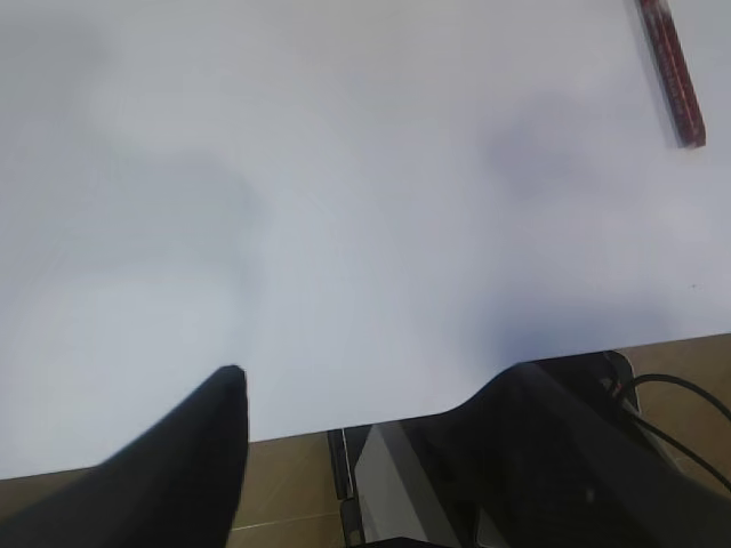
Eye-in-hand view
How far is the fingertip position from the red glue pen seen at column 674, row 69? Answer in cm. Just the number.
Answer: 34.3
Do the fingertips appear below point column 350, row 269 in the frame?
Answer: yes
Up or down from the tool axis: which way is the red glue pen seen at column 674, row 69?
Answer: up
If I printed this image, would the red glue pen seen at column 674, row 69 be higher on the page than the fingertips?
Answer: yes
